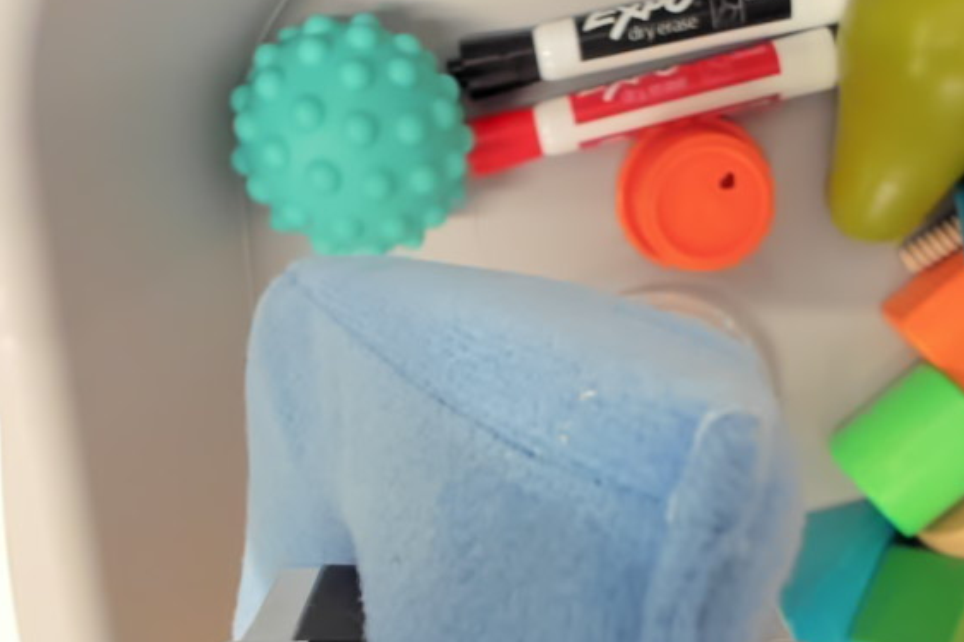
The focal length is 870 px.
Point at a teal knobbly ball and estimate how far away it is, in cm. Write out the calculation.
Pixel: (355, 136)
Edge pixels: (236, 138), (469, 130)
Size in pixels = √((469 - 236)² + (138 - 130)²) = 233 px
Real size ≈ 6.3 cm
Distance = focal length × real size / size in pixels = 870 × 6.3 / 233 = 23.5 cm
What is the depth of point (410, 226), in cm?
25.2
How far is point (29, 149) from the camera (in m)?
0.18
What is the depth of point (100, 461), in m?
0.21
